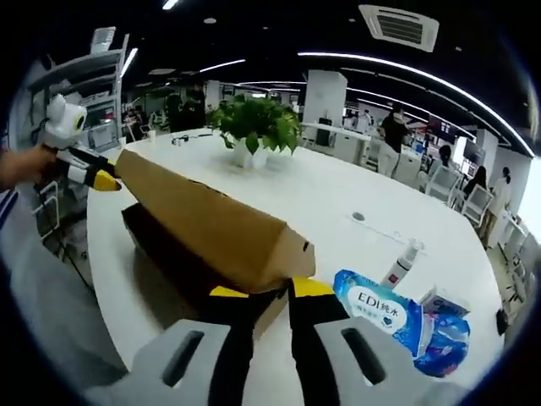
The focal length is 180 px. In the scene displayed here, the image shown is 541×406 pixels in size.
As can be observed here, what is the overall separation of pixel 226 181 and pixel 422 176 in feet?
8.987

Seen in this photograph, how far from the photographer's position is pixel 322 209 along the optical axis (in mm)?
484

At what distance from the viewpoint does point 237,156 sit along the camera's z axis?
2.285 ft

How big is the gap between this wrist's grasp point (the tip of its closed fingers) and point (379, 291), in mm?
198

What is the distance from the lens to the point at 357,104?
5.081 metres

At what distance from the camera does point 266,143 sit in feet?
1.928

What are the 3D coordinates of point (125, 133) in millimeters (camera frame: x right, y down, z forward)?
(-3947, -1816, 3372)

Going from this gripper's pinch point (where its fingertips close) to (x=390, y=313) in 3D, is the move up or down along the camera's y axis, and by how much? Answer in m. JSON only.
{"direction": "down", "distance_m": 0.105}

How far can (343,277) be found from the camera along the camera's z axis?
0.239m

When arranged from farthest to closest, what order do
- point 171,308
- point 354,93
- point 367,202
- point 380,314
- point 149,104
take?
point 354,93 > point 149,104 > point 367,202 > point 171,308 > point 380,314

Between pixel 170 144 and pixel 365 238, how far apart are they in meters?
1.201

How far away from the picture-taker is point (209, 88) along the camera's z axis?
518.6 cm

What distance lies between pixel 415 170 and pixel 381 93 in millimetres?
4022

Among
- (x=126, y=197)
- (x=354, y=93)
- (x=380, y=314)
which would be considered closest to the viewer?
(x=380, y=314)

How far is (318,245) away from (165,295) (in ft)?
0.996

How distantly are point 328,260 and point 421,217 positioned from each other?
49.0cm

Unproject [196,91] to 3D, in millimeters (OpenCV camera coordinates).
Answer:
(-2639, -3830, 5060)

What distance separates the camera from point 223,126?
1.898 feet

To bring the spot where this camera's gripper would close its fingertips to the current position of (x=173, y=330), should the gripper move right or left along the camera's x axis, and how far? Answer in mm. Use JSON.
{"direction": "left", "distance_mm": 51}

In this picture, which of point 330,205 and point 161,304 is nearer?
point 161,304

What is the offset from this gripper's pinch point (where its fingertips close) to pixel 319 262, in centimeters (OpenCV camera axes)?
(7.9, 6.2, 18.7)

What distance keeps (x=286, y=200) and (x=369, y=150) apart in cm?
273.9

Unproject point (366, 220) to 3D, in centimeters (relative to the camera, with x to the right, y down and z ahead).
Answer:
(26.9, 5.7, 45.3)

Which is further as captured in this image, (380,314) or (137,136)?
(137,136)

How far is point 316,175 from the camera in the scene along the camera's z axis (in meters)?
0.711

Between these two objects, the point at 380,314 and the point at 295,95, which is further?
the point at 295,95

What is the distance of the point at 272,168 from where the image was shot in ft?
2.367
